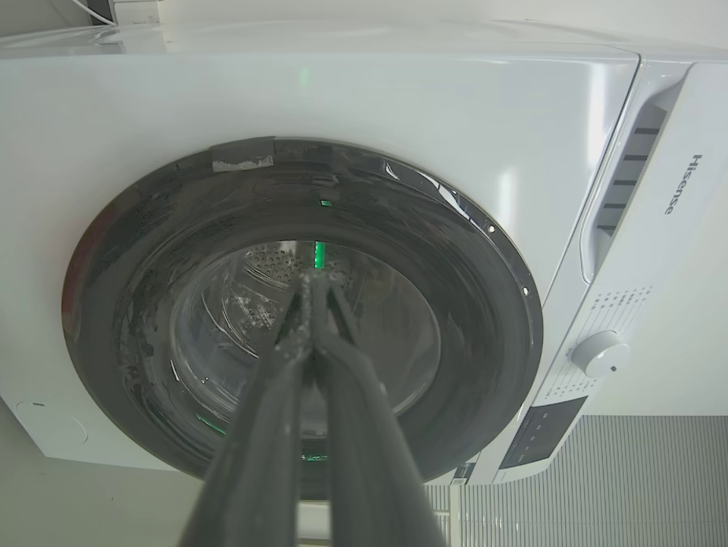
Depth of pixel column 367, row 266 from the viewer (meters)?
0.409 meters.

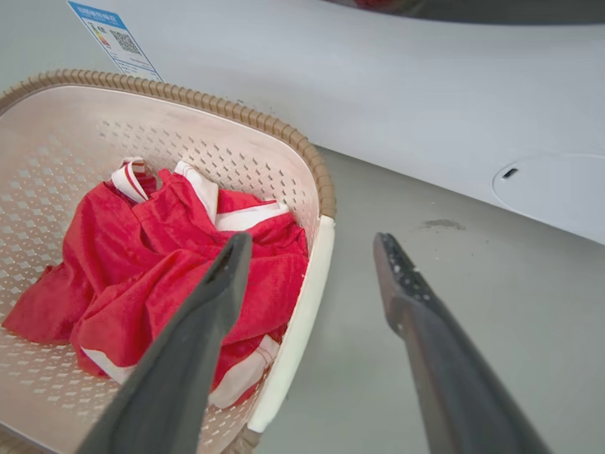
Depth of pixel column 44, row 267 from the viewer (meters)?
0.323 meters.

